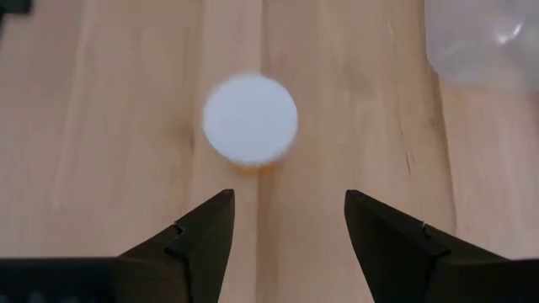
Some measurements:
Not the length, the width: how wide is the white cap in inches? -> The white cap has a width of 1.6 inches.
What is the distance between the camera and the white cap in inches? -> From the viewpoint of this photo, the white cap is 4.7 inches away.
